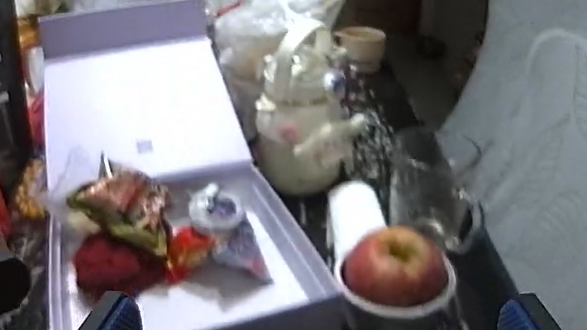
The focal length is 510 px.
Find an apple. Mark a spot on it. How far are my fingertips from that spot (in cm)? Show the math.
Where the fingertips would meet: pixel (324, 294), depth ≈ 12.9 cm
Apple: pixel (397, 267), depth ≈ 36.7 cm
Forward = object depth − fingertip depth = 36.7 − 12.9 = 23.8 cm
Right of the fingertips ≈ 5.6 cm
Down from the fingertips ≈ 4.7 cm
Straight-line distance = √(forward² + right² + down²) = √(23.8² + 5.6² + 4.7²) = 24.9 cm
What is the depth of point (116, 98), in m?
0.566
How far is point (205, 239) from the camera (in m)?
0.438
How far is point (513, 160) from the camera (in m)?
0.644
